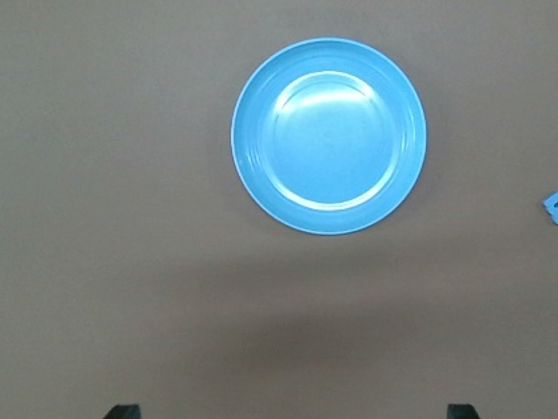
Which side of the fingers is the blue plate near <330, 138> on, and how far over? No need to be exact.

1 cm right, approximately.

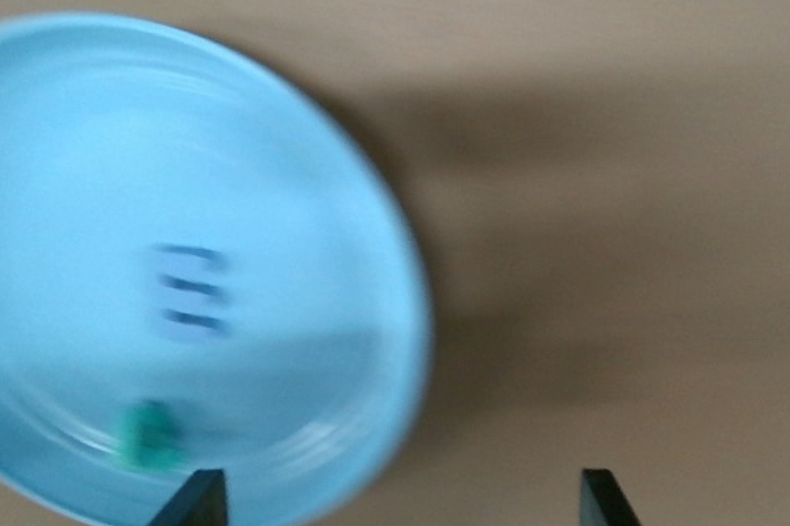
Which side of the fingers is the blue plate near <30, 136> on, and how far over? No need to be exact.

13 cm left, approximately.

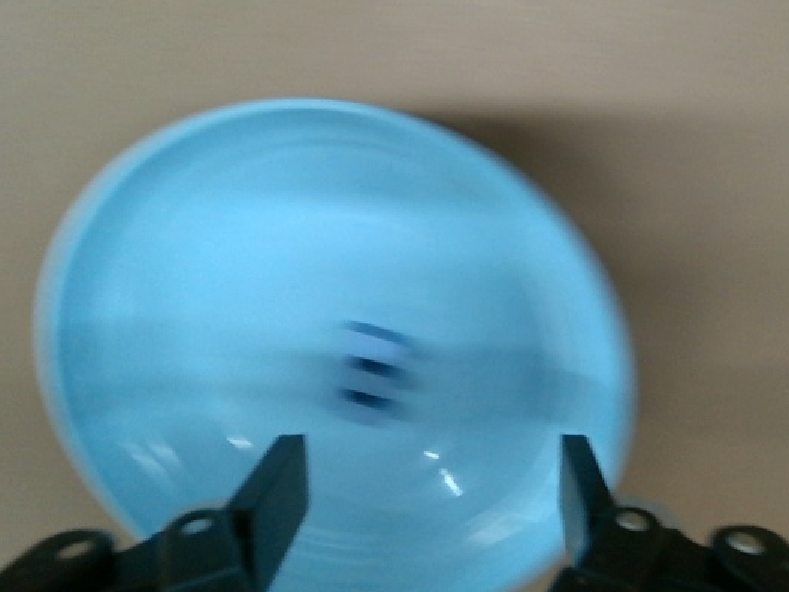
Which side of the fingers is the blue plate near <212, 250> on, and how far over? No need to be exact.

8 cm left, approximately.

